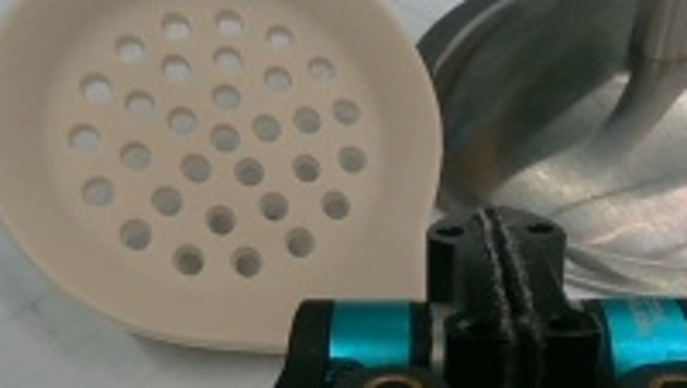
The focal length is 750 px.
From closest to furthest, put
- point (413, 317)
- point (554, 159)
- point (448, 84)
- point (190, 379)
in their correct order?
point (413, 317) → point (190, 379) → point (554, 159) → point (448, 84)

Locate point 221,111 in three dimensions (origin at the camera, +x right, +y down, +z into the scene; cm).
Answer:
(-2.8, -1.9, 17.9)

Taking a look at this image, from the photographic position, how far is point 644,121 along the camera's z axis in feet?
0.635

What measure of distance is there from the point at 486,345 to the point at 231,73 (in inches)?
4.87

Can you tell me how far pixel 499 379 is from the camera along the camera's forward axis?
72 millimetres

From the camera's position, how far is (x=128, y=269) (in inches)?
6.45

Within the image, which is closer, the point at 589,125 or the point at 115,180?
the point at 115,180

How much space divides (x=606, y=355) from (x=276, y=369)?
0.097m

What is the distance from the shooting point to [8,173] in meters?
0.160

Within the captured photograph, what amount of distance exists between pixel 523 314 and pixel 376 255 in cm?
9.7

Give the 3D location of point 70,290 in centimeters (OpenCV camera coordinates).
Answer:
(-5.4, 1.9, 15.2)

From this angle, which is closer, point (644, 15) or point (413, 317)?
point (413, 317)

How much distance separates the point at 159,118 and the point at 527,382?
0.126 m

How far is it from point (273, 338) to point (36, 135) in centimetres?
6.7

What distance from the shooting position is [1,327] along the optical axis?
180mm

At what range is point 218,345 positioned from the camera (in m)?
0.157

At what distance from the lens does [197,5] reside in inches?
7.17

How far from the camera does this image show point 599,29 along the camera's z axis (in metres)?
0.220

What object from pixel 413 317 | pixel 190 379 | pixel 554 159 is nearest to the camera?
pixel 413 317

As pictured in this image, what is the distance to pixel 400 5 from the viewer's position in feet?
0.842

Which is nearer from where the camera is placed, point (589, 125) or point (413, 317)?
point (413, 317)

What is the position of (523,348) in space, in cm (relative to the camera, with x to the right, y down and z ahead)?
(1.8, 1.5, 7.2)

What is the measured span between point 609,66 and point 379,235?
0.088 m
